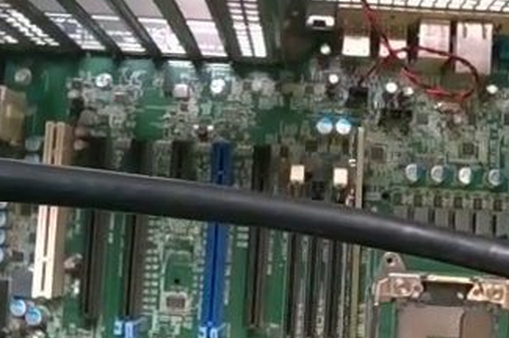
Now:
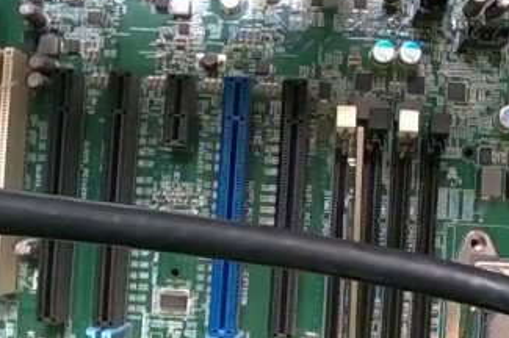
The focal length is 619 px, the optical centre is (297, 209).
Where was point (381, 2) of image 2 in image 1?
[324, 89]
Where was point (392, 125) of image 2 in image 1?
[330, 178]
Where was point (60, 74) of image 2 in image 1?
[96, 140]
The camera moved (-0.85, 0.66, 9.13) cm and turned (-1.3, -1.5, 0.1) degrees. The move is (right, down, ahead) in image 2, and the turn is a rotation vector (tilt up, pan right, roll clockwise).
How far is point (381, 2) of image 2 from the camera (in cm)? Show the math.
Same point in image 1: (324, 89)
Lens distortion: small
Corrected for the turn = (324, 89) rotated by (1.3, 1.5, -0.1) degrees = (340, 74)
Parallax in y = 74 - 2 = 72 px
Pixels from centre = 74 - 209 = -135 px
Depth = (focal length · move down - pixels from centre · move ahead) / parallax = (619 · 0.66 - (-135) · 9.13) / 72 = (408.54 - (-1232.55)) / 72 = 1641.09 / 72 = 22.8 cm
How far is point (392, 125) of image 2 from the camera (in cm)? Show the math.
Same point in image 1: (330, 178)
Lens distortion: small
Corrected for the turn = (330, 178) rotated by (1.3, 1.5, -0.1) degrees = (346, 164)
Parallax in x = 346 - 392 = -46 px
Pixels from centre = 346 - 297 = 49 px
Depth = (focal length · move right - pixels from centre · move ahead) / parallax = (619 · (-0.85) - 49 · 9.13) / (-46) = (-526.15 - 447.37) / (-46) = -973.52 / (-46) = 21.2 cm
